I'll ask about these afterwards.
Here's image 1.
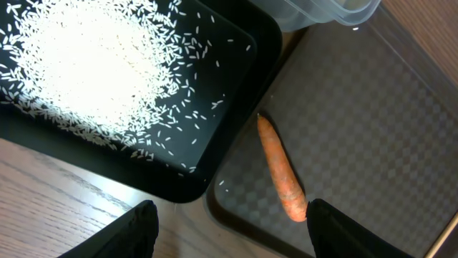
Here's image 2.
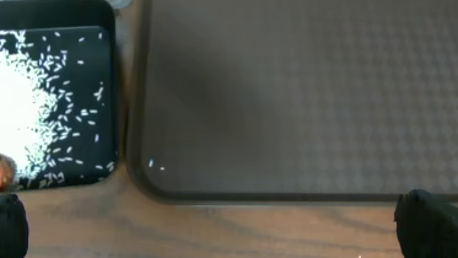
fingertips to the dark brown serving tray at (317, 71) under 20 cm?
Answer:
no
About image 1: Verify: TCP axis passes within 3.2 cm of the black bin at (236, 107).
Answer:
yes
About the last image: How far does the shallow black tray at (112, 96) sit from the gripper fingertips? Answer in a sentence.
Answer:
Measured at the fingertips, my distance to the shallow black tray at (112, 96) is 31.4 cm.
